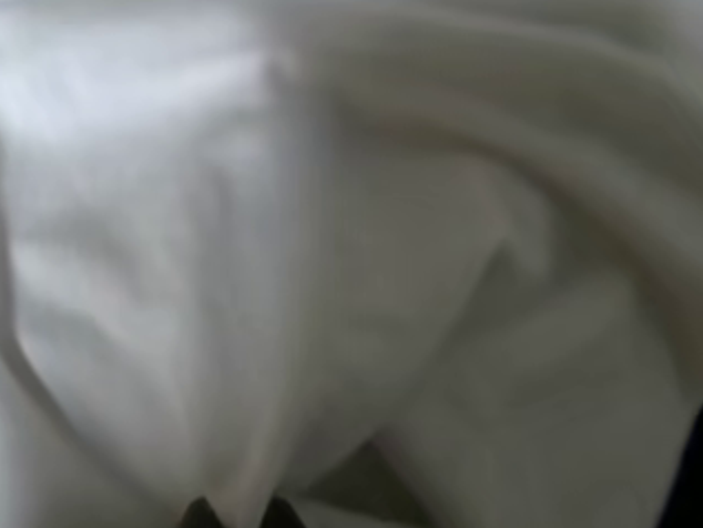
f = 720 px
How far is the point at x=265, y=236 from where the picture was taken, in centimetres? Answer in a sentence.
The depth of the point at x=265, y=236 is 13.1 centimetres.
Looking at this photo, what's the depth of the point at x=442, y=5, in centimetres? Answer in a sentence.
The estimated depth of the point at x=442, y=5 from the camera is 14.8 centimetres.
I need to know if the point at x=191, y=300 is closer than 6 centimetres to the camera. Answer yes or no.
No
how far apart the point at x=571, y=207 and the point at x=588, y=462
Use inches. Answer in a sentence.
From the point at x=571, y=207 to the point at x=588, y=462 it is 1.8 inches.
